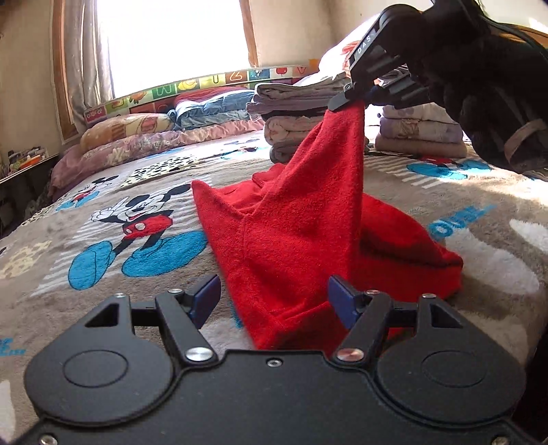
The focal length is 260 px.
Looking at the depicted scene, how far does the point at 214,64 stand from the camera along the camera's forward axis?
1522mm

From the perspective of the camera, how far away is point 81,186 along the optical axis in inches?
34.15

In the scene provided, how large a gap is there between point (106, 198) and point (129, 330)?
0.658m

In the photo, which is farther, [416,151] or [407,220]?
[416,151]

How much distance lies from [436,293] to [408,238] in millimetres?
59

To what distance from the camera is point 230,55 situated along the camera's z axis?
1529 mm

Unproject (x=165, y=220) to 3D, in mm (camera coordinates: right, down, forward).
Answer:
(-168, -1, 364)

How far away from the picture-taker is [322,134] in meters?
0.234

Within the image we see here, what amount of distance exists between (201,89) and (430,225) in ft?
5.547

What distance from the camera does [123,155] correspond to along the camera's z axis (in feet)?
3.666

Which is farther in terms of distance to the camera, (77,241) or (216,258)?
(77,241)

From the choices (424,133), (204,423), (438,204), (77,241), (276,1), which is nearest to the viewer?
(204,423)

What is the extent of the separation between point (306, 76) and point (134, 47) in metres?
1.305

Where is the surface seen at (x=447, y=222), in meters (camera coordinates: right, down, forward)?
(0.205, 0.002, 0.254)

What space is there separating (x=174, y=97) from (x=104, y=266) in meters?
1.584

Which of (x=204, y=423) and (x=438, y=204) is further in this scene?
(x=438, y=204)

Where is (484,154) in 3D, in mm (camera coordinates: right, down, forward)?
(137, -43, 121)

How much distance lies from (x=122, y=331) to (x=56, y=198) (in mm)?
1531

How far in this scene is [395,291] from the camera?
0.582 feet

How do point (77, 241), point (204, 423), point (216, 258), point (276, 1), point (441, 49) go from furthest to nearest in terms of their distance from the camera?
point (276, 1), point (77, 241), point (216, 258), point (441, 49), point (204, 423)

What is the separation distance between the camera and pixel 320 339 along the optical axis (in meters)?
0.141

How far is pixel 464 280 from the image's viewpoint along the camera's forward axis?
0.576 feet

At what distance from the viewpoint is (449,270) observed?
0.595 feet
